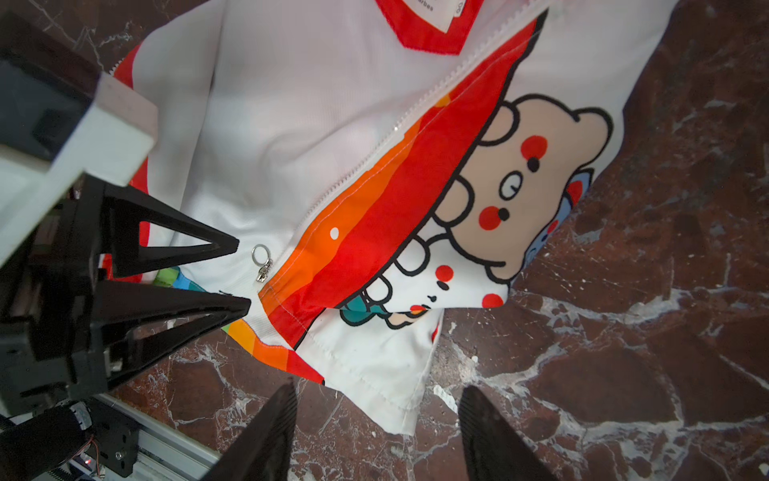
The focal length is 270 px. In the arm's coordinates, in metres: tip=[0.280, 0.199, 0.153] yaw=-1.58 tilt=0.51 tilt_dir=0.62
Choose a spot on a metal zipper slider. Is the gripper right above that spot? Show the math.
Metal zipper slider: at (265, 264)
Where the gripper would land: (415, 313)
Error right in the picture ≈ -0.158 m
Error up in the picture ≈ 0.019 m
Picture right, in the arm's axes = (cos(yaw), sin(yaw)) = (cos(-1.58), sin(-1.58)) = (-0.009, -1.000)
Picture up, in the arm's axes = (-sin(yaw), cos(yaw)) = (1.000, -0.009)
Move = error right × picture right + error up × picture up = -0.158 × (-0.009, -1.000) + 0.019 × (1.000, -0.009) = (0.020, 0.158) m
Target = tip + move = (0.280, 0.199) + (0.020, 0.158) = (0.300, 0.357) m
Distance to move = √(0.020² + 0.158²) = 0.159 m
Lined up (within 0.02 m)? 0.159 ≥ 0.02, so no
